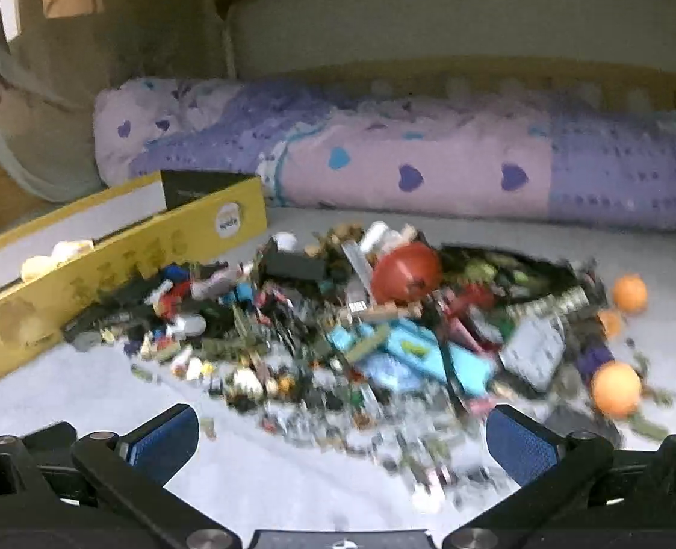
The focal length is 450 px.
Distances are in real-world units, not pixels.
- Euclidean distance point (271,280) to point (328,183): 13 inches.
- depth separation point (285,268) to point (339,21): 39 inches.
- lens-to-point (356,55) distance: 59 inches.
